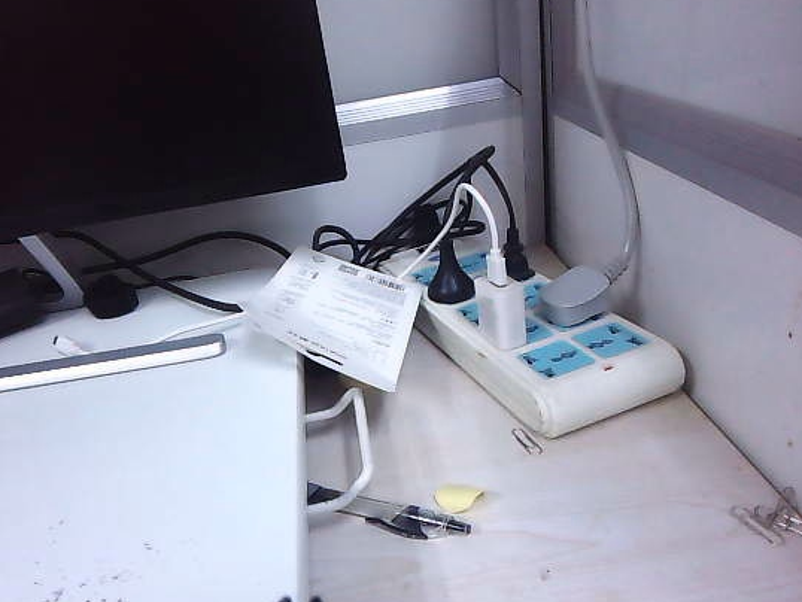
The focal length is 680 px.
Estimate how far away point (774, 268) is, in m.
0.327
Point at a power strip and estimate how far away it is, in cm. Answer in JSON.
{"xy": [580, 376], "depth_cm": 39.7}
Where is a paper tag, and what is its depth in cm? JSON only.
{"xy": [342, 313], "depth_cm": 46.3}
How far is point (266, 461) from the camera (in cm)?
32.8
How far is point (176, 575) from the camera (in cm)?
27.0
